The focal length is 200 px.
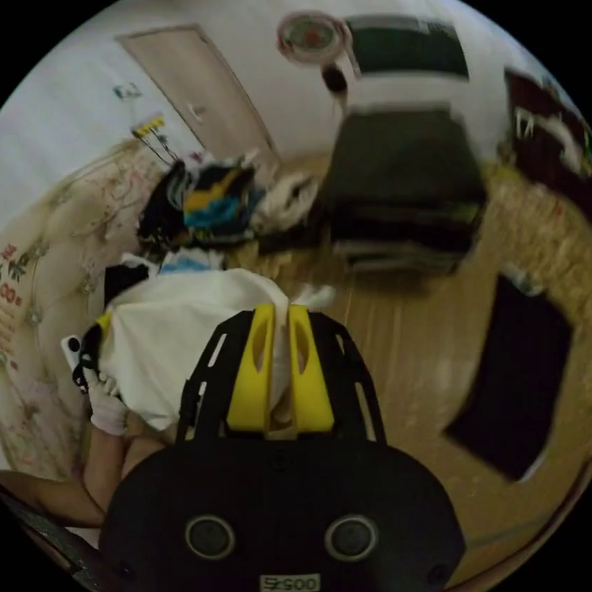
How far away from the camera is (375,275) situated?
0.520 meters

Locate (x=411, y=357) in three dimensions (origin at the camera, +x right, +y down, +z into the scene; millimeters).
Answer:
(256, 129, 384)

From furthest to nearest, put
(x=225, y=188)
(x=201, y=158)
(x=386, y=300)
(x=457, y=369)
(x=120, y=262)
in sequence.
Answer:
(x=201, y=158)
(x=120, y=262)
(x=225, y=188)
(x=386, y=300)
(x=457, y=369)

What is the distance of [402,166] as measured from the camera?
32.4 cm

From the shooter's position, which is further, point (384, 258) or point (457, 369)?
point (384, 258)

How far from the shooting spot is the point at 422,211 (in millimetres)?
318

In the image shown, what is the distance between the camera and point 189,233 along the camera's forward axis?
0.818 meters

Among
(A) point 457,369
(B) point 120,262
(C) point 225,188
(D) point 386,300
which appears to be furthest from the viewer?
(B) point 120,262

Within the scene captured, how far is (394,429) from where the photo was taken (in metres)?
0.316

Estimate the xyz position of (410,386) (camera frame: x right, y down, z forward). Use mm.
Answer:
(245, 184, 351)

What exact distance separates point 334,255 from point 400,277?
0.207m

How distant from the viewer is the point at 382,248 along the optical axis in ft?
1.520

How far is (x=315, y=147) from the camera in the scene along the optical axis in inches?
93.11

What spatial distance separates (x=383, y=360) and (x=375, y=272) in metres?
0.241

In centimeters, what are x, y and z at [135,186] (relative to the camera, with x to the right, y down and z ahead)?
(-94.8, -69.0, 85.1)

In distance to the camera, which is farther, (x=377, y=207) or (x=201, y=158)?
(x=201, y=158)

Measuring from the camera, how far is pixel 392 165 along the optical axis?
336mm

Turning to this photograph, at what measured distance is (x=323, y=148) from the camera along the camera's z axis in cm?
236.2

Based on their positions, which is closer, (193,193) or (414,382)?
(414,382)

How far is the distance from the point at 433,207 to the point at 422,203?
0.070ft

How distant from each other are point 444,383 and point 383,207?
380 mm

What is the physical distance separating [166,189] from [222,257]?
1.497 feet

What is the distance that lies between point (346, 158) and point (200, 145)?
1.729 m
